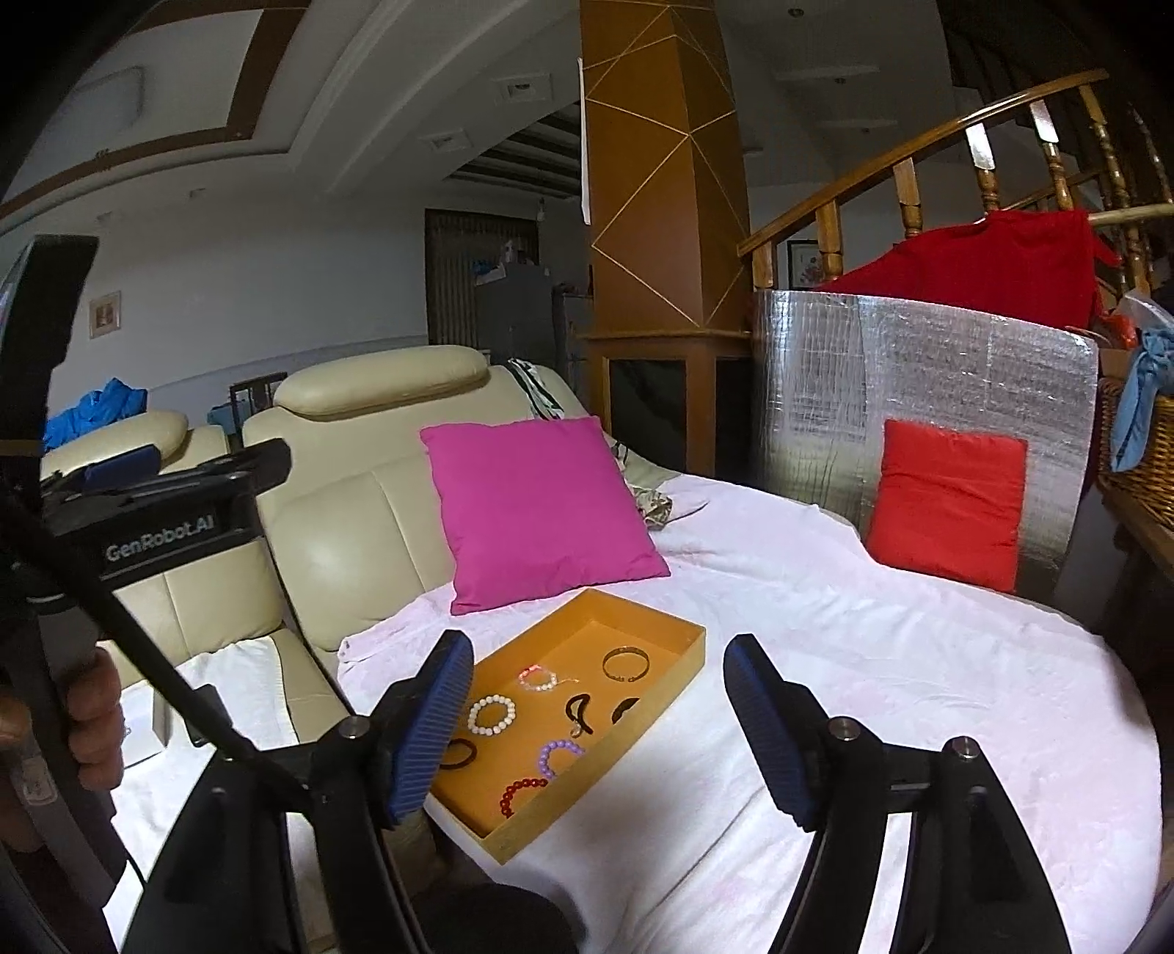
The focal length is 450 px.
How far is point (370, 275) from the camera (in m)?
3.575
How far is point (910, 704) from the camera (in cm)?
42.9
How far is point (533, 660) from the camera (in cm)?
59.1
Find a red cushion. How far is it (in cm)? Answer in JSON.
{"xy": [947, 511], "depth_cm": 79.2}
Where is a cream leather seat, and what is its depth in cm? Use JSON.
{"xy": [218, 601], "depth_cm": 61.4}
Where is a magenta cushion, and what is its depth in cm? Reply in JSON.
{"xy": [540, 514], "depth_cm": 77.7}
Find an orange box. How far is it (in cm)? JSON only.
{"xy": [572, 641], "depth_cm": 63.6}
